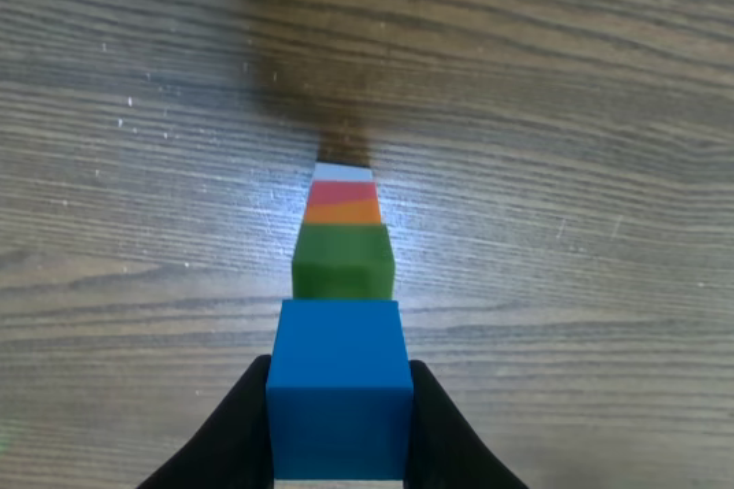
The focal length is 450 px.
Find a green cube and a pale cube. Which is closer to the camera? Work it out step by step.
Green cube: at (343, 259), depth ≈ 12.0 cm
Pale cube: at (344, 173), depth ≈ 19.3 cm
Depths: 12.0 < 19.3
Closer to the camera: green cube
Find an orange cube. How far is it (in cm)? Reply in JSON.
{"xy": [344, 212], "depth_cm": 15.1}
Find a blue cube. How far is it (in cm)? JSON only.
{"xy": [340, 366], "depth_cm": 8.0}
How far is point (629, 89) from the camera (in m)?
0.190
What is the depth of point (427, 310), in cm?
23.6
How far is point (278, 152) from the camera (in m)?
0.205
